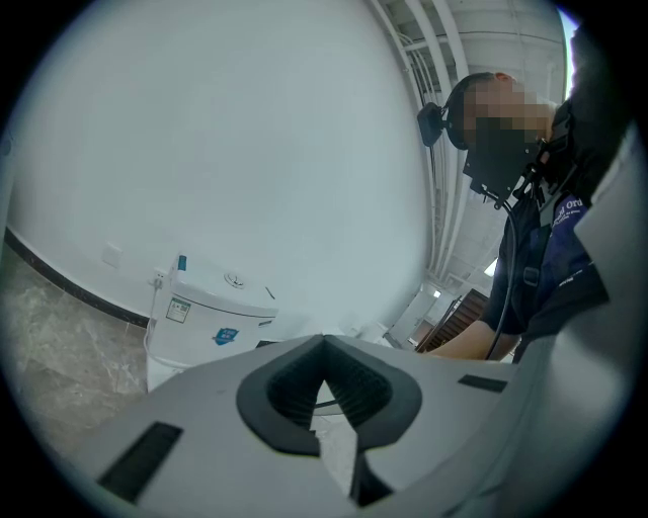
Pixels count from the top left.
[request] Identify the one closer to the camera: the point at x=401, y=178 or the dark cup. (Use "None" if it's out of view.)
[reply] None
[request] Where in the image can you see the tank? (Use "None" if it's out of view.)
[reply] x=208, y=315
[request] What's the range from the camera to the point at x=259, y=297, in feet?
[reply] Around 2.2 feet
